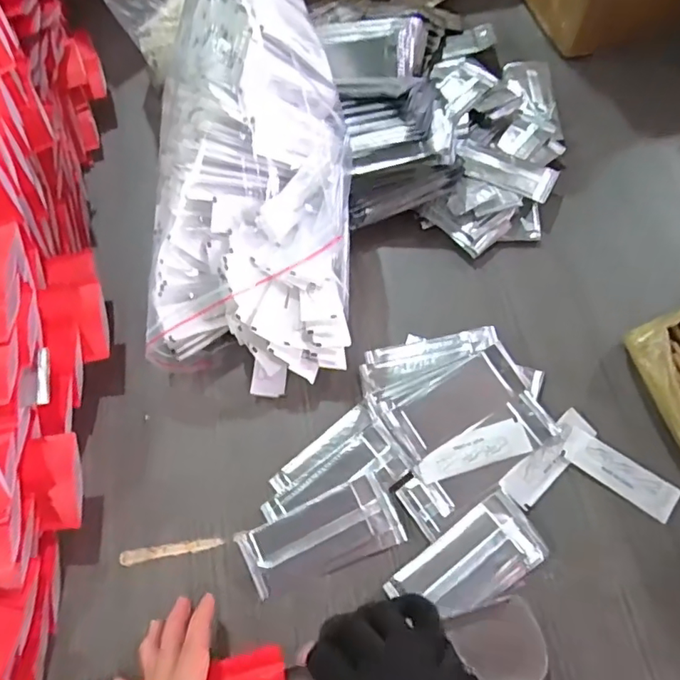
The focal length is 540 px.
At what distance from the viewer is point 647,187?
547mm

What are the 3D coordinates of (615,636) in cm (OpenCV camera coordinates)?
(20.4, 22.0, 39.7)

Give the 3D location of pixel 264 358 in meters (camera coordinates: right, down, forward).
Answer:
(-0.066, 0.016, 0.471)

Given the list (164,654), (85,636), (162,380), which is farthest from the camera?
(162,380)

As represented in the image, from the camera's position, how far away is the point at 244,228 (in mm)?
469

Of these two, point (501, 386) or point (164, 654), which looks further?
point (501, 386)

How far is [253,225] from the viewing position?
471mm

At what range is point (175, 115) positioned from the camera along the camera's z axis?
48.2 centimetres

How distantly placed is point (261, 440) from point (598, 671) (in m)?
0.311

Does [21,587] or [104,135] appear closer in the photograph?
[21,587]

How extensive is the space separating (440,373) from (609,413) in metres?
0.149

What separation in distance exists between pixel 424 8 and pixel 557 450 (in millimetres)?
559

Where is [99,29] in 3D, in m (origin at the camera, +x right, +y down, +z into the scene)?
(-0.319, -0.411, 0.711)

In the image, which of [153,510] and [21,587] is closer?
[21,587]

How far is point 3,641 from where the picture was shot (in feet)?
1.296

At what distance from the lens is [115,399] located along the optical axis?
501 millimetres

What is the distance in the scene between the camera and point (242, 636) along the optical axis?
41.2cm

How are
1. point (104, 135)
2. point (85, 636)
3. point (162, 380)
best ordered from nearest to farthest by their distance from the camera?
point (85, 636), point (162, 380), point (104, 135)

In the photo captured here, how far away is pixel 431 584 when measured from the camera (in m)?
0.413

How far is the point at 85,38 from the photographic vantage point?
666mm

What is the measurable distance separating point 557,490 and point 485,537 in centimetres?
7.2

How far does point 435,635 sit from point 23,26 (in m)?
0.671
